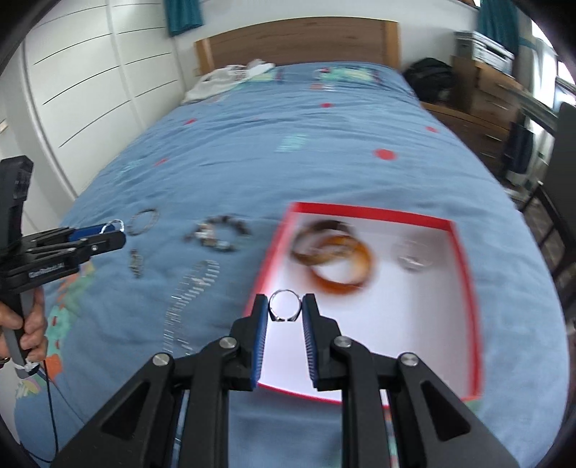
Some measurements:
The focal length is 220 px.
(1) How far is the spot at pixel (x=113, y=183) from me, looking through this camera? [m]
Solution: approx. 0.509 metres
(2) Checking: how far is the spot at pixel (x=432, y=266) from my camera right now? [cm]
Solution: approx. 21.8 centimetres
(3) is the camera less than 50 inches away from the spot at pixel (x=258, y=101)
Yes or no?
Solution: yes
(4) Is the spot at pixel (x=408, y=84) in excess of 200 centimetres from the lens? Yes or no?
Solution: no
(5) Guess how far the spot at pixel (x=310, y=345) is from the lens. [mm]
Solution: approx. 80 millimetres
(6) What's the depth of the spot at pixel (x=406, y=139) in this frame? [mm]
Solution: approx. 439 millimetres
